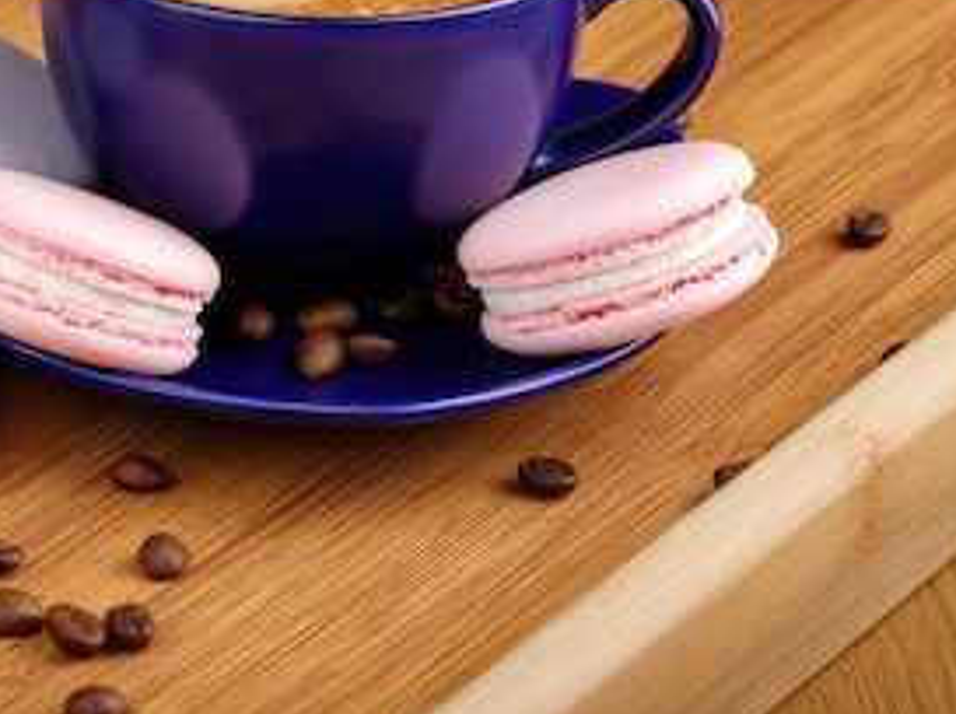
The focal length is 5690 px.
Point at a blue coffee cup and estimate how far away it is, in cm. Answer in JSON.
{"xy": [348, 85], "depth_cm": 92.6}
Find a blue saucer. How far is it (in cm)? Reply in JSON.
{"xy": [355, 390], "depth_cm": 93.1}
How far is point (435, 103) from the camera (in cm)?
93.0
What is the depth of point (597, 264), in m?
0.93
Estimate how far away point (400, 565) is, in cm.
91.7
